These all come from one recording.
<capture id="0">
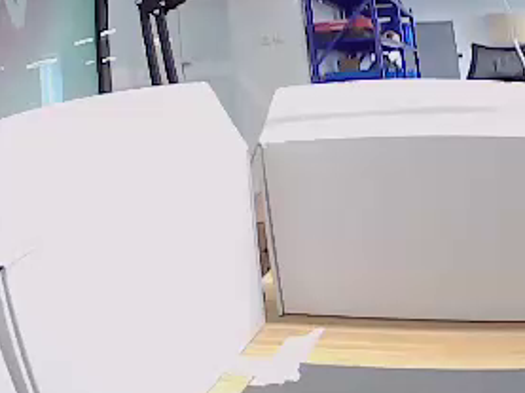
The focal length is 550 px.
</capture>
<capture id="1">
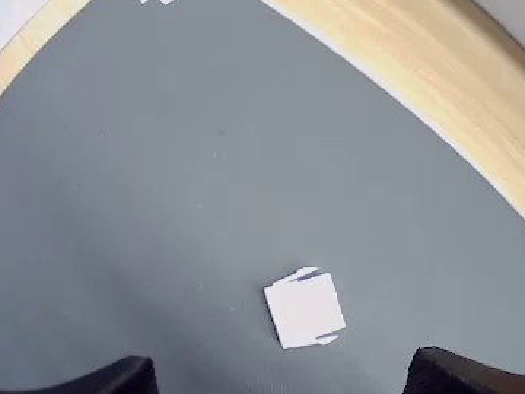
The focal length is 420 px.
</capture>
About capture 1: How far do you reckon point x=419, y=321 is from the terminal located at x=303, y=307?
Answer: Roughly 51 millimetres.
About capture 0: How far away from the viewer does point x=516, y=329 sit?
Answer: Roughly 479 millimetres.
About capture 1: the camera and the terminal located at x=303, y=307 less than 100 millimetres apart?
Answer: Nope.
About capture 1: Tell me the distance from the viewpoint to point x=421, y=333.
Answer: Roughly 148 millimetres.
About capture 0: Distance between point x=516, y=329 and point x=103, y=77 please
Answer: Roughly 2821 millimetres.
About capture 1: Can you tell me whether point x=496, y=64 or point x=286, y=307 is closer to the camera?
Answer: Point x=286, y=307.
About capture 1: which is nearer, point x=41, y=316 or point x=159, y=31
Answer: Point x=41, y=316.
